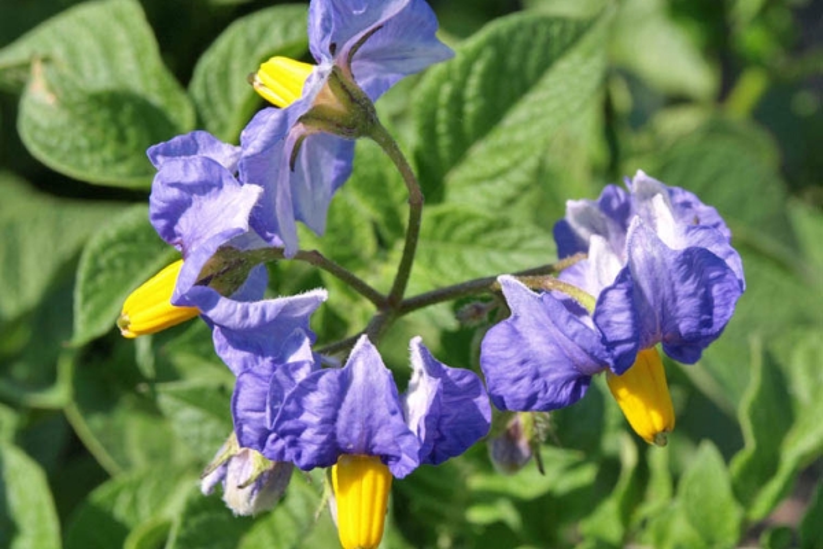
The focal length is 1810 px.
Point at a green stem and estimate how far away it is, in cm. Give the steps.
Pixel: (451, 295)
Opposite edges: (317, 350), (583, 257)
Size in pixels = √((583 - 317)² + (350 - 257)²) = 282 px
Actual size ≈ 2.5 cm
Distance from the camera = focal length · actual size / size in pixels = 1810 · 2.5 / 282 = 16.0 cm
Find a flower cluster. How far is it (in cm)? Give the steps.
Pixel: (617, 304)
Opposite edges: (499, 408), (716, 213)
Size in pixels = √((716 - 499)² + (408 - 213)²) = 292 px
Actual size ≈ 2.3 cm
Distance from the camera = focal length · actual size / size in pixels = 1810 · 2.3 / 292 = 14.3 cm
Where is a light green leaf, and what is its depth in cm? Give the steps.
Pixel: (505, 106)
Opposite edges: (428, 194), (606, 13)
Size in pixels = √((606 - 428)² + (194 - 13)²) = 254 px
Actual size ≈ 2.6 cm
Distance from the camera = focal length · actual size / size in pixels = 1810 · 2.6 / 254 = 18.5 cm
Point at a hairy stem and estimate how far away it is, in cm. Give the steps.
Pixel: (413, 213)
Opposite edges: (382, 125), (395, 309)
Size in pixels = √((395 - 382)² + (309 - 125)²) = 184 px
Actual size ≈ 1.6 cm
Distance from the camera = focal length · actual size / size in pixels = 1810 · 1.6 / 184 = 15.7 cm
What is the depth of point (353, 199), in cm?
18.2
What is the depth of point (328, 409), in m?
0.141
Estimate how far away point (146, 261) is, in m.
0.178
